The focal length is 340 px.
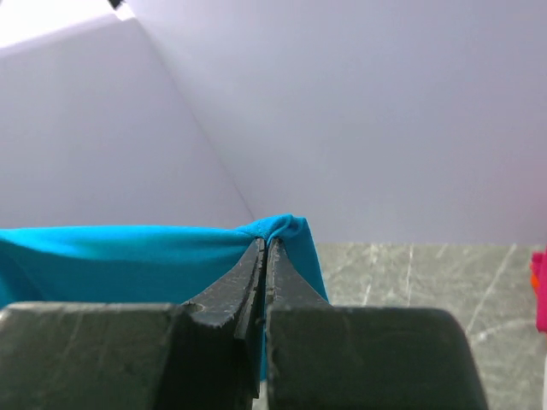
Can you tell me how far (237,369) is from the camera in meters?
0.062

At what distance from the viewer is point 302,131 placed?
920 mm

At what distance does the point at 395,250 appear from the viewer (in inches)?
37.59

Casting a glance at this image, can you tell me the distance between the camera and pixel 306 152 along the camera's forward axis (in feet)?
3.148

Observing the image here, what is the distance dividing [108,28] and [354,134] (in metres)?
0.739

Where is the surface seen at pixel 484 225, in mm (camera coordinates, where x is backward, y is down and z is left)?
(-811, 55, -495)

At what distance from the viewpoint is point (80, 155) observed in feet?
2.794

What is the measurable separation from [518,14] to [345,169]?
19.05 inches

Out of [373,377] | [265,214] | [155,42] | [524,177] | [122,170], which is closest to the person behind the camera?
[373,377]

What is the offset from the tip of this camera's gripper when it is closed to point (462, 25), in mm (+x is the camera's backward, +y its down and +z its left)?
(-445, -337, -331)

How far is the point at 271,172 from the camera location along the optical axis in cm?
108.7

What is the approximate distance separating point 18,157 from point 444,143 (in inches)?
37.71

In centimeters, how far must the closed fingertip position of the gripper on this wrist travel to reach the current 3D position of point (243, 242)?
2.5

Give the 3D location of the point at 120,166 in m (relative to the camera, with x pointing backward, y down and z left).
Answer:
(-0.923, -0.100, 0.442)

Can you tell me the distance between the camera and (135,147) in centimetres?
96.1

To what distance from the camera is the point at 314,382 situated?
29 millimetres

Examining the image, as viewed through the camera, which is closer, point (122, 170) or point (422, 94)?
point (422, 94)

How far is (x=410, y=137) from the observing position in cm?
77.3

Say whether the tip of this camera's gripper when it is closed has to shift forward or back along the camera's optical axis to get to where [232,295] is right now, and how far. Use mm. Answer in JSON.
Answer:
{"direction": "back", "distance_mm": 66}

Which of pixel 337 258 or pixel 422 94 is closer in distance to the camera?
pixel 422 94

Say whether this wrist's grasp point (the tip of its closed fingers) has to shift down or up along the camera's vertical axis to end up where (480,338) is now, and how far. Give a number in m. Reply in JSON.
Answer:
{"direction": "down", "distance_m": 0.242}

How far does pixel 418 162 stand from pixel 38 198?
2.946ft

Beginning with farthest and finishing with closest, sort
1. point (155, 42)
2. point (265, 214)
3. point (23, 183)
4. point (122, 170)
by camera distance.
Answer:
point (265, 214) > point (155, 42) > point (122, 170) > point (23, 183)

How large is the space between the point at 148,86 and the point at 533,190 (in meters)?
1.029

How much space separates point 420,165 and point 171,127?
73.6 cm

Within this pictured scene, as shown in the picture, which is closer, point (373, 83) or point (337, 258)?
point (373, 83)

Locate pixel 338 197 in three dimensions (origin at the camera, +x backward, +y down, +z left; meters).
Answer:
(-1.002, -0.017, -0.171)
